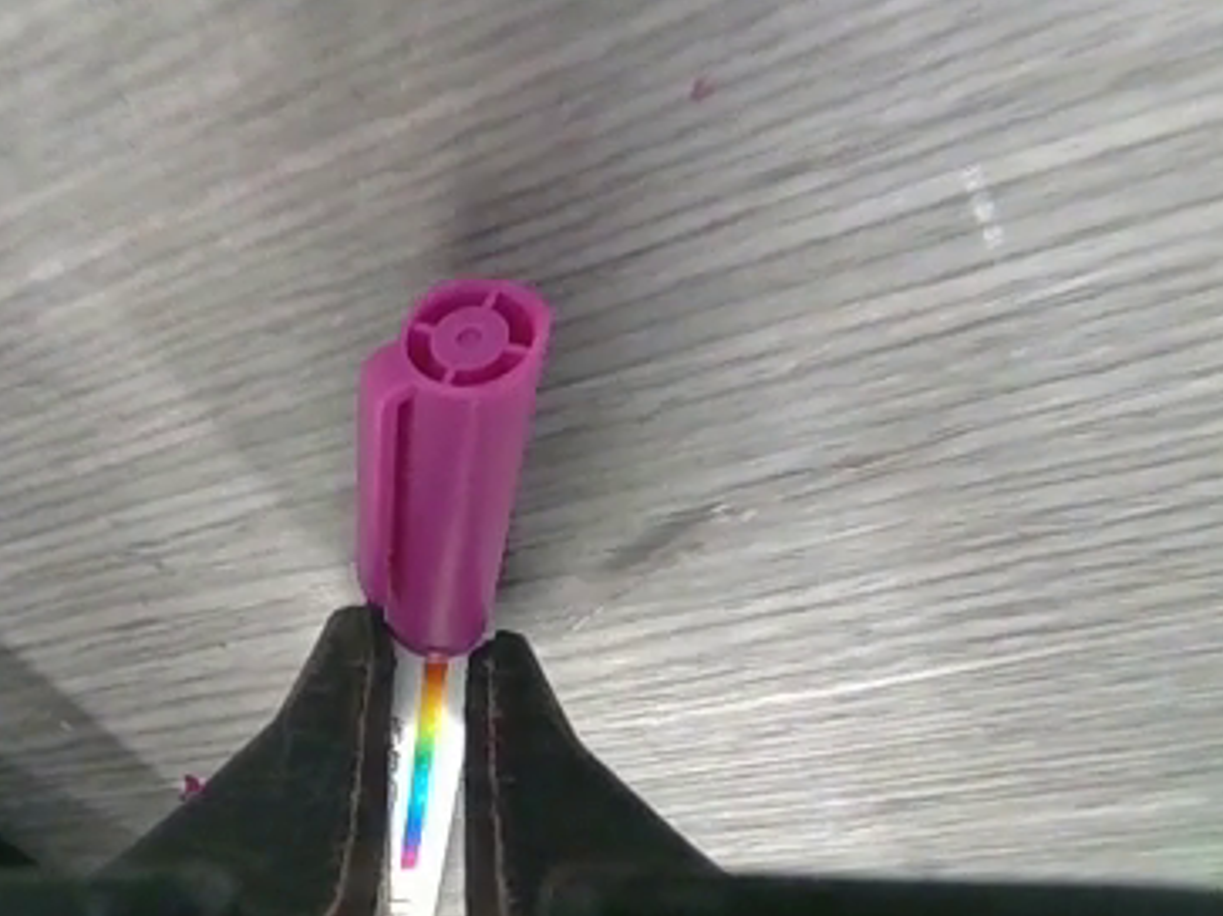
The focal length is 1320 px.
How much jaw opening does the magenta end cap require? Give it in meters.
0.014 meters
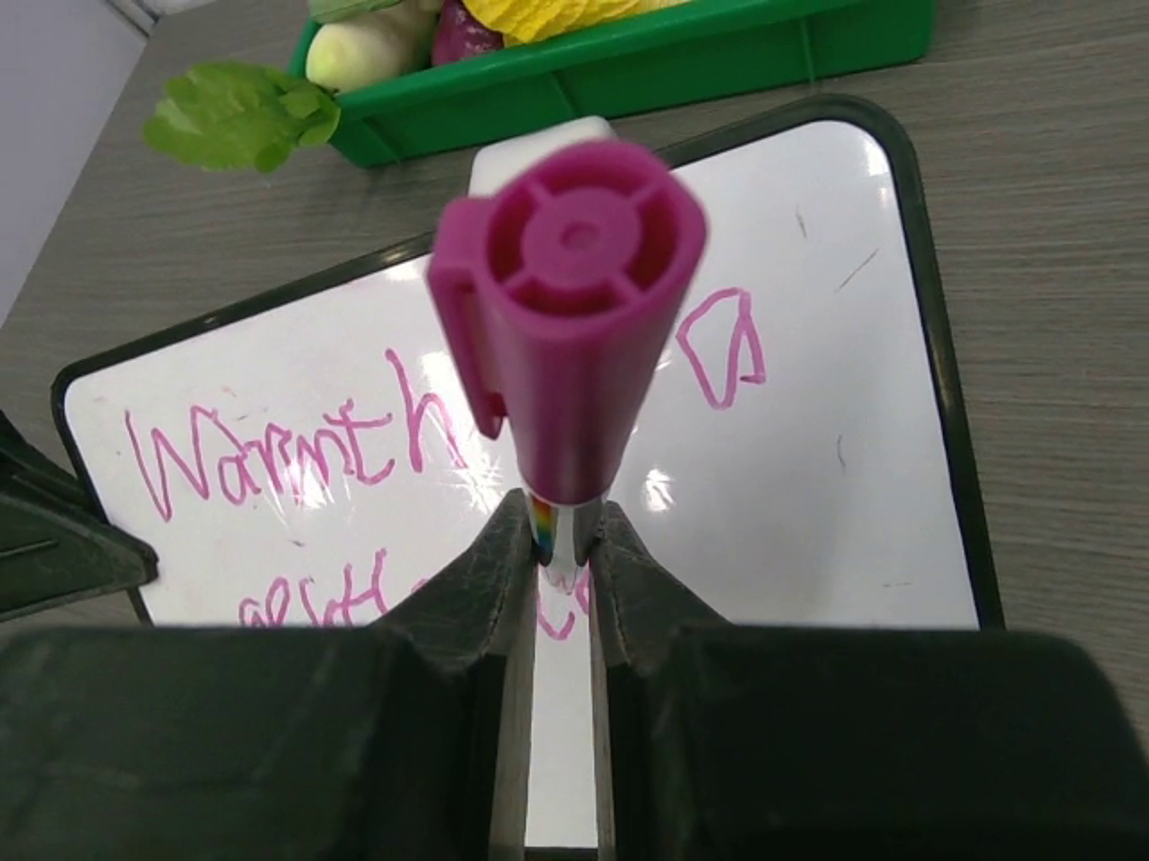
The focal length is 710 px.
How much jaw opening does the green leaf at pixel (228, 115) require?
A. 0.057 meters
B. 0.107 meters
A
